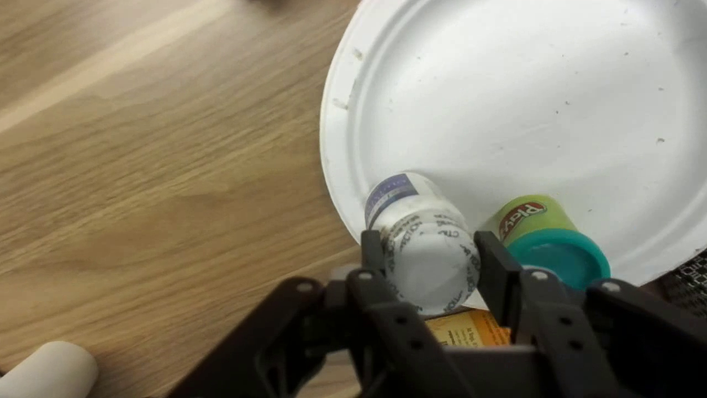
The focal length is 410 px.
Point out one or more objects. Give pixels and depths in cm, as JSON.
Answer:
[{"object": "teal lid", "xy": [558, 251], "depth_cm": 20.1}]

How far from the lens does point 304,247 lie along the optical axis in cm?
26.1

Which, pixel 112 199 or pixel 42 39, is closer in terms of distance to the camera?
pixel 42 39

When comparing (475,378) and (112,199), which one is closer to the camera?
(475,378)

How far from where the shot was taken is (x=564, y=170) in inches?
9.49

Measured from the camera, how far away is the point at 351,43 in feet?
0.651

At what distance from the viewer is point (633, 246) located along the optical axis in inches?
9.53

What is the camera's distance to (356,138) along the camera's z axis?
0.221 metres

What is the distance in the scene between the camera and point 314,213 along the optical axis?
253mm

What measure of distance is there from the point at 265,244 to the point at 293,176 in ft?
0.164

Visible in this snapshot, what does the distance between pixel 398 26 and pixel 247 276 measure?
0.178 metres

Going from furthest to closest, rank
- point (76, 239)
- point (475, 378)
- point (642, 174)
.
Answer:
point (76, 239) > point (642, 174) > point (475, 378)

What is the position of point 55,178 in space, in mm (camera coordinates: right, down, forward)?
(-181, -14, 245)

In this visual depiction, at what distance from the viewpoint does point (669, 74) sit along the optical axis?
0.216 m

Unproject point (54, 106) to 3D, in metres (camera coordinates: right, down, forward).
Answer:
(-0.170, -0.054, 0.230)

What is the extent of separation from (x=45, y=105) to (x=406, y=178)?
0.207 metres

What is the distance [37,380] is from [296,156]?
217mm

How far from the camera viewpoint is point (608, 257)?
0.247 metres
